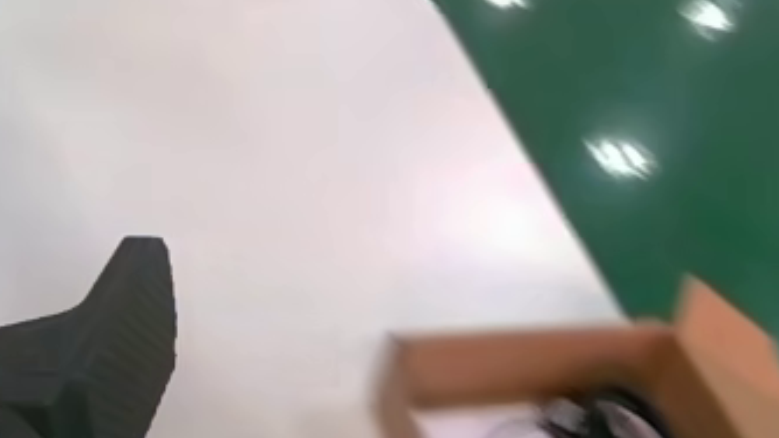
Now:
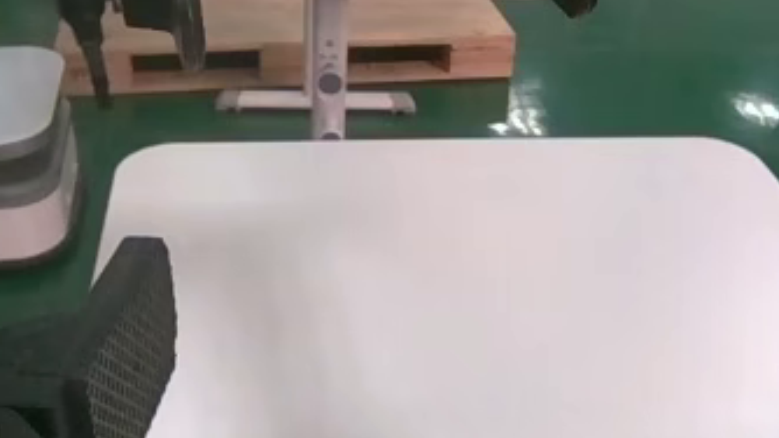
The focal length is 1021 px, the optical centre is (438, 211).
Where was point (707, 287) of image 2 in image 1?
[356, 118]
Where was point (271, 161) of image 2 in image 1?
out of view
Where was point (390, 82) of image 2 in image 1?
out of view
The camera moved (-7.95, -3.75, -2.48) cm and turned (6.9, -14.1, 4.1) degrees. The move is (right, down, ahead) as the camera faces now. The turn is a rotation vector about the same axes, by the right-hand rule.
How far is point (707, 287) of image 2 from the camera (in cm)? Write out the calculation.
In image 1: (356, 118)
Lens distortion: small
Corrected for the turn = (356, 118) rotated by (-6.9, 14.1, -4.1) degrees = (607, 238)
Shift in x = 607 - 707 = -100 px
Pixels from centre = 607 - 438 = 169 px
Depth = (focal length * move right - pixels from centre * move ahead) / shift = (1021 * (-7.95) - 169 * (-2.48)) / (-100) = (-8116.95 - (-419.12)) / (-100) = -7697.83 / (-100) = 77.0 cm
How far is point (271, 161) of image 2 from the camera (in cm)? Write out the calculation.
In image 1: out of view, so can't triangulate
Depth: about 92.1 cm
